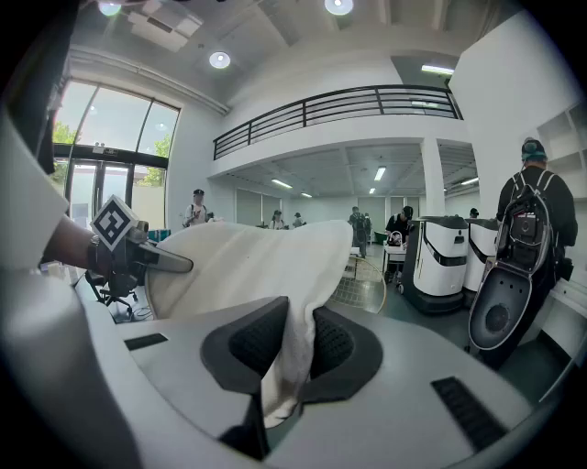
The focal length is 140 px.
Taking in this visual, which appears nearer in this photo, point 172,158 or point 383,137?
point 383,137

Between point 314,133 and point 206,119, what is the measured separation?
3646 millimetres

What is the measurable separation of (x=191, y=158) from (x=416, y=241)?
5290 mm

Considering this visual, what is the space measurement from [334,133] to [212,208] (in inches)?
159.89

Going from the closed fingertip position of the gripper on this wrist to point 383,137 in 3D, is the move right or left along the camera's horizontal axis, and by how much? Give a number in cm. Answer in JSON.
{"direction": "right", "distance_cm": 139.0}

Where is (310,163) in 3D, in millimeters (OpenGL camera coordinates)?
(424, 1884, -3534)

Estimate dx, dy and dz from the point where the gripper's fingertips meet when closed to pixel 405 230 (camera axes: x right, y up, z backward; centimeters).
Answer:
(212.8, 9.6, -213.8)

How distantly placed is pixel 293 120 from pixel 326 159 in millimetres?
1236

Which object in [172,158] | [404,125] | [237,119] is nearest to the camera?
[404,125]

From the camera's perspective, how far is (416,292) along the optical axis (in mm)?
1198

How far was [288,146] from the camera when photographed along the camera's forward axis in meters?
2.449

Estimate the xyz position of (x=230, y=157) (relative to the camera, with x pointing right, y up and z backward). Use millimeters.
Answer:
(-1684, 1987, -3195)

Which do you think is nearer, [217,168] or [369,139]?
[369,139]

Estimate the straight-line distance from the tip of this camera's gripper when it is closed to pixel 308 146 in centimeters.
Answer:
272.1

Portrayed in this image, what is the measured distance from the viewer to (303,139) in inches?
90.33

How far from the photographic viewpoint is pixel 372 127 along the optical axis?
1.729 meters

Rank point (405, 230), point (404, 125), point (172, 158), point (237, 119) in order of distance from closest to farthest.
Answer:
point (404, 125)
point (405, 230)
point (172, 158)
point (237, 119)

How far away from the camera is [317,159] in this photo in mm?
3273

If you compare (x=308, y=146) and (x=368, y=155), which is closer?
(x=308, y=146)

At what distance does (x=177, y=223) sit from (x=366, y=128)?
4.823 metres

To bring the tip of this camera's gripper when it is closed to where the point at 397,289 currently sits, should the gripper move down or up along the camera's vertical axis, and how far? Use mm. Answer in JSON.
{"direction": "down", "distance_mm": 786}

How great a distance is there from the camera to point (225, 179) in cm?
432.9

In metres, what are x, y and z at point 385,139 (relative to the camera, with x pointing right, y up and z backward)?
(1.439, 1.478, -1.727)

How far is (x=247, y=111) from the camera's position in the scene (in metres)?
3.061

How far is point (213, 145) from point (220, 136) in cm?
39.6

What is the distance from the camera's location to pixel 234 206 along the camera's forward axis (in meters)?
4.847

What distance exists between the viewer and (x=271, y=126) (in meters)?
2.788
